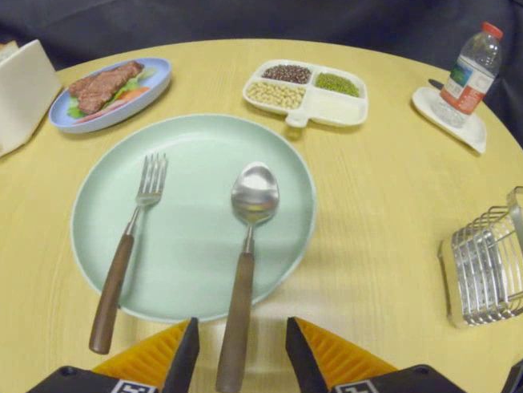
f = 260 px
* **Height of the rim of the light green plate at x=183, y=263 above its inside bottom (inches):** 0.8
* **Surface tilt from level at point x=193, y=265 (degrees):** 4
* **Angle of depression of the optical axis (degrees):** 57
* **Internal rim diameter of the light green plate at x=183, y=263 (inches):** 7.9
